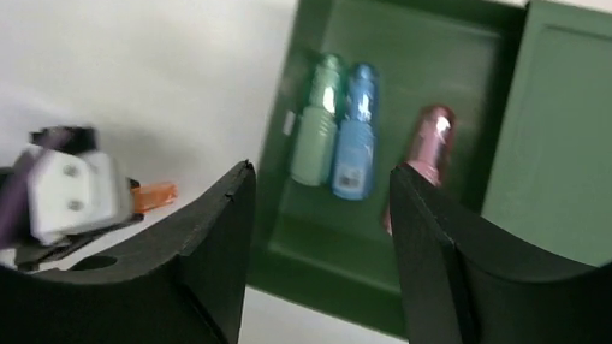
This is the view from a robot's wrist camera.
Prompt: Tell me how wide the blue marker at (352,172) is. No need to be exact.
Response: About 2 centimetres.

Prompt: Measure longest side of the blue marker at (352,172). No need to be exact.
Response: Looks like 8 centimetres.

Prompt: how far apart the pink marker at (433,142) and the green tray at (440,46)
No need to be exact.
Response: Roughly 6 centimetres in a straight line.

